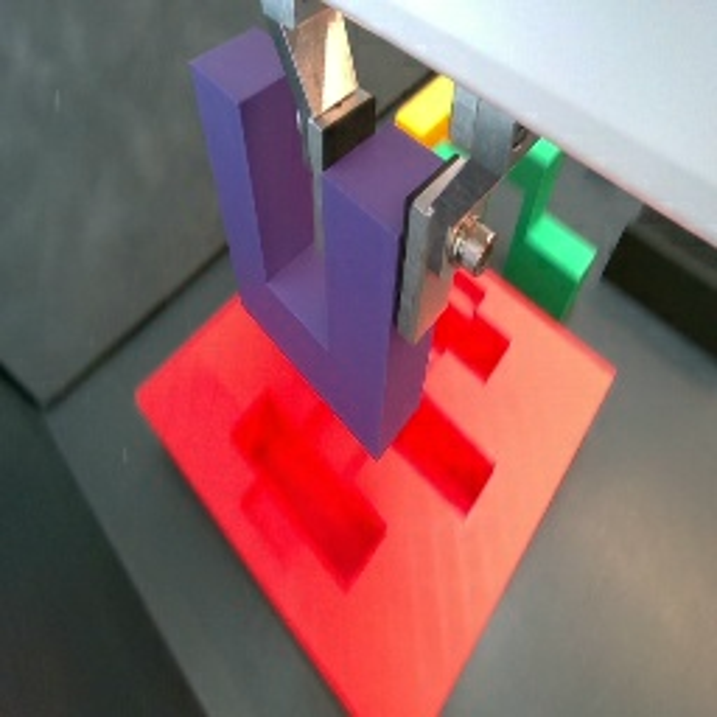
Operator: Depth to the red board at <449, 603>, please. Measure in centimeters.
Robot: 23.3 centimeters or so.
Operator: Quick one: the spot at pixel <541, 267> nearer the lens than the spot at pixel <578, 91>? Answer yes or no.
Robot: No.
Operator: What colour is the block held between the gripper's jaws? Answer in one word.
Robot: Purple
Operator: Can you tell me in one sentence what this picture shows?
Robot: A metal gripper holds a U-shaped block above a board with recessed cutouts, with other coloured pieces behind it on a dark surface.
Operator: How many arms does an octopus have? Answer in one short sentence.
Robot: An octopus has eight arms.
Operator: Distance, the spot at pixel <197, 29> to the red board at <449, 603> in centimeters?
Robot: Roughly 40.2 centimeters.
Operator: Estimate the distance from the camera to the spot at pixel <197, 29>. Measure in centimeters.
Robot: I'd estimate 38.8 centimeters.
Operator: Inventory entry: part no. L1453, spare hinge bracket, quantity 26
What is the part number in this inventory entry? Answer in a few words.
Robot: L1453
